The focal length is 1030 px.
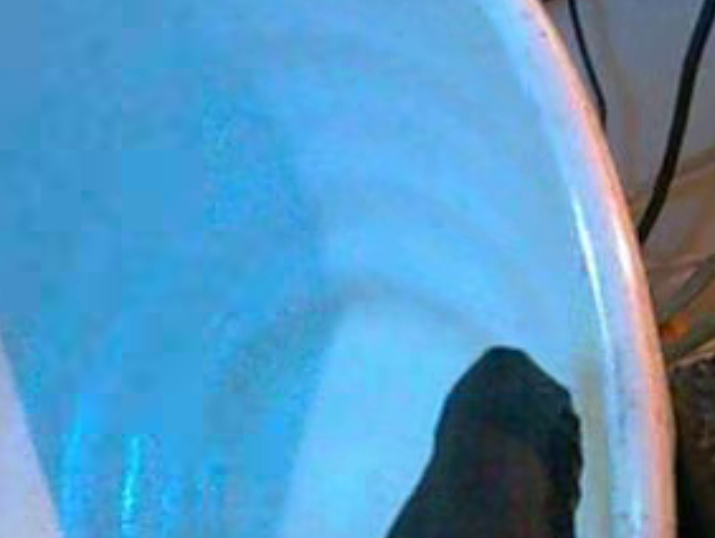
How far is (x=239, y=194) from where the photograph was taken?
6.48 inches

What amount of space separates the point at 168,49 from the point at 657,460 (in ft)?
0.357

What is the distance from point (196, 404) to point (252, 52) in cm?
6.1

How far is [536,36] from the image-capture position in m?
0.083

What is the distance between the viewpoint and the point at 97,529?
18.1 cm

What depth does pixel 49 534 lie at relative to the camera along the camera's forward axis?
0.601 ft

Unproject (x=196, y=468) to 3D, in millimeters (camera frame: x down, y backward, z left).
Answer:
(33, -175, 27)

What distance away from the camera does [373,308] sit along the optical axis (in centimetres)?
15.0

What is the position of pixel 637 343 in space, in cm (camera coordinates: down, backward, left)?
(0.5, -7.2, -2.0)

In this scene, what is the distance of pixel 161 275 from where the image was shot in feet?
0.581

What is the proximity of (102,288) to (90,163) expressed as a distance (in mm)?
21

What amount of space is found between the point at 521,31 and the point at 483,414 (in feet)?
0.104

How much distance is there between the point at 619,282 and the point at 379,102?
67 mm

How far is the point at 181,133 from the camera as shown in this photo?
0.165 meters

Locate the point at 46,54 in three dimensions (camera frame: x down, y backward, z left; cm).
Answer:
(-3.2, -16.4, 4.6)

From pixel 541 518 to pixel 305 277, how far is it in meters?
0.095

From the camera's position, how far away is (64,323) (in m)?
0.184

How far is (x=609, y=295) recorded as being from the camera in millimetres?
75
